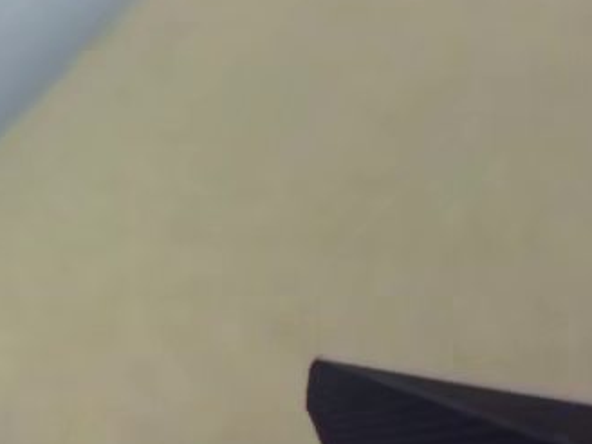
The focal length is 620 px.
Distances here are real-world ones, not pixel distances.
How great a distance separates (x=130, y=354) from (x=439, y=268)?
0.138 metres

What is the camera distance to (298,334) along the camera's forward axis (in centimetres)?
23.4

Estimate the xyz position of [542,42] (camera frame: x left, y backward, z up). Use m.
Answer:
(-0.124, -0.279, 0.084)

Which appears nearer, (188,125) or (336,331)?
(336,331)

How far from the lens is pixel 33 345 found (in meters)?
0.298

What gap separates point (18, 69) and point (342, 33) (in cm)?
36.9

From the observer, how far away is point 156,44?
502 millimetres

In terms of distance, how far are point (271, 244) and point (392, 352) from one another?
3.32 inches

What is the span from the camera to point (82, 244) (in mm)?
345

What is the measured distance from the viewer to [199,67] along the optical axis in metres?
0.429

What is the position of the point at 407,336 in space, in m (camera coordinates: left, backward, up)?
(-0.040, -0.213, -0.039)

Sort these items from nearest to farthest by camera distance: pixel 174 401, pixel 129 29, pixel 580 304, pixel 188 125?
pixel 580 304 < pixel 174 401 < pixel 188 125 < pixel 129 29

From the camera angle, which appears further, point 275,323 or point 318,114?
point 318,114

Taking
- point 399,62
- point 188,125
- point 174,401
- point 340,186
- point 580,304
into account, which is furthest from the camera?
point 188,125

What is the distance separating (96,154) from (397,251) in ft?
0.842

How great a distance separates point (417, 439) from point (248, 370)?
0.159 meters

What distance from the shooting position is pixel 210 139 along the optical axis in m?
0.355

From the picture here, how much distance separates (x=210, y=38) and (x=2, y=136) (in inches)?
10.20

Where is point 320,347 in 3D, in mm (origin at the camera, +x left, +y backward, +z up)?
(-10, -225, -45)

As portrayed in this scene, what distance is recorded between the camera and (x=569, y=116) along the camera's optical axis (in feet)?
0.796

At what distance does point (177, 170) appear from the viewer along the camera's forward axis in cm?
34.9

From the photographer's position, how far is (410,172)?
26.5cm

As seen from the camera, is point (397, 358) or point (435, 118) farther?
point (435, 118)
